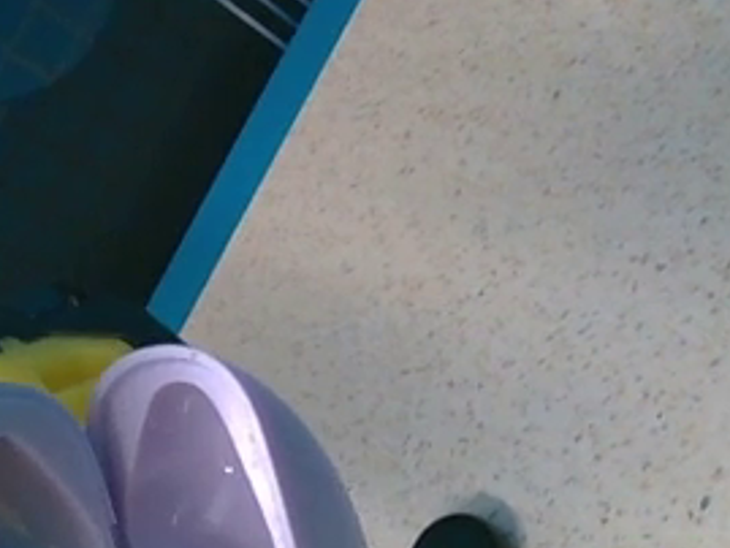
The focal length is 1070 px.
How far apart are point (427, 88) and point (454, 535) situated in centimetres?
28.7

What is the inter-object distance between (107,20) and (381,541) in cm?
40.9

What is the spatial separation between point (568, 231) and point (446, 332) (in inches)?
3.00

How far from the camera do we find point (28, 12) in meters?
0.679

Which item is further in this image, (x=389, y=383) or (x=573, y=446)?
(x=389, y=383)

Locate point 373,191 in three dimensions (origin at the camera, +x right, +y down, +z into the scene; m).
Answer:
(0.004, -0.047, 0.614)

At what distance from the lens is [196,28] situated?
2.451 feet

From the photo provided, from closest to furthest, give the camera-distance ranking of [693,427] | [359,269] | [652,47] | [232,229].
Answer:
[693,427] → [652,47] → [359,269] → [232,229]

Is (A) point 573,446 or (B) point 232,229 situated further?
(B) point 232,229

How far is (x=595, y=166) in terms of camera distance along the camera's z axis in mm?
499

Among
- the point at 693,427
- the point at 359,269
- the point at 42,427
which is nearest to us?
the point at 42,427

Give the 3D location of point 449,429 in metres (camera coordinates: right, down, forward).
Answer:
(0.038, 0.072, 0.487)

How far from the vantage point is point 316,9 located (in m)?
0.784

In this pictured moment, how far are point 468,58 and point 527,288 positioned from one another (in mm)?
173

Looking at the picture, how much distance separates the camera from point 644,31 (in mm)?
519

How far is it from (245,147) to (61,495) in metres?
0.692

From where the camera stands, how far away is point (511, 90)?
56.8 centimetres

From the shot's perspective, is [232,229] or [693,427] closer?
[693,427]

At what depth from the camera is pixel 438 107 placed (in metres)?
0.607

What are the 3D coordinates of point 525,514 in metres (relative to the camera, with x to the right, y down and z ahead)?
(0.066, 0.099, 0.437)

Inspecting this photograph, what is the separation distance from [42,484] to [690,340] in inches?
14.49

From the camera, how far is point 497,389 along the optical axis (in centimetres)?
47.9

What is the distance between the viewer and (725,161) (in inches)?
17.69
